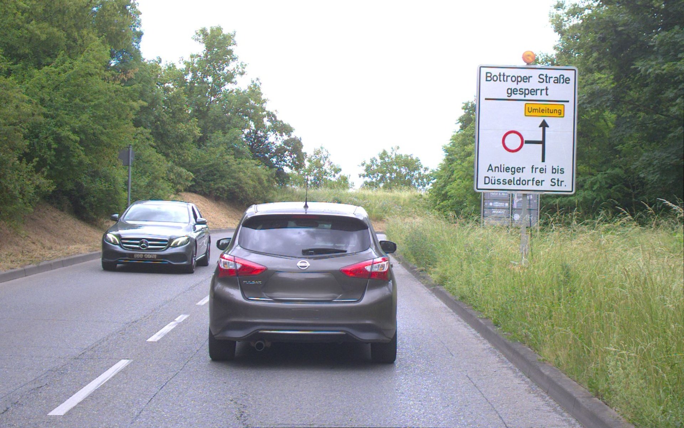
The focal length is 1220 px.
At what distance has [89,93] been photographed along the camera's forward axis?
106 feet

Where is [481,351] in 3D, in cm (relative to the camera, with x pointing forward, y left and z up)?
(1291, -150, -148)

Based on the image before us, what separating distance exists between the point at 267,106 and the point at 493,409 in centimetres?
6671

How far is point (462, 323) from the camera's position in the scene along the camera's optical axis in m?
16.0

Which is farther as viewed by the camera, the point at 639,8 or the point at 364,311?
the point at 639,8

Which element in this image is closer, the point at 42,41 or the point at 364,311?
the point at 364,311

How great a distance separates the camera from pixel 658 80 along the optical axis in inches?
1230

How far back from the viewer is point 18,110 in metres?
26.4

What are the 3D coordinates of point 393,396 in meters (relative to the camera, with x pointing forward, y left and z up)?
(9.87, -0.43, -1.49)

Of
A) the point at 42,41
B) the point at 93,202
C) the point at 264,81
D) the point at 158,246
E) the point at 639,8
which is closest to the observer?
the point at 158,246

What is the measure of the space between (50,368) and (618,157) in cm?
2803

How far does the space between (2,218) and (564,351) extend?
19881 mm

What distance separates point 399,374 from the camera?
36.6ft

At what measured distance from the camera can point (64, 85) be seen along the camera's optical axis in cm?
3206

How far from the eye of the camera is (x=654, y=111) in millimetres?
30428

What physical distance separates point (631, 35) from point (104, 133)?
1368 cm

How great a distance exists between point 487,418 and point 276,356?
121 inches

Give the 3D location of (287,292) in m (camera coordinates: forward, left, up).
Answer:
(10.79, 0.46, -0.73)

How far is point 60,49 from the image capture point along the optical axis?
34.3 m

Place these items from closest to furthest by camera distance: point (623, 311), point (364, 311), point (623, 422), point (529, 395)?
point (623, 422)
point (623, 311)
point (529, 395)
point (364, 311)

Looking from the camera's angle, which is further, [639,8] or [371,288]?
[639,8]

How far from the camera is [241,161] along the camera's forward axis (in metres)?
68.8

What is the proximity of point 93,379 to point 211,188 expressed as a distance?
5812cm
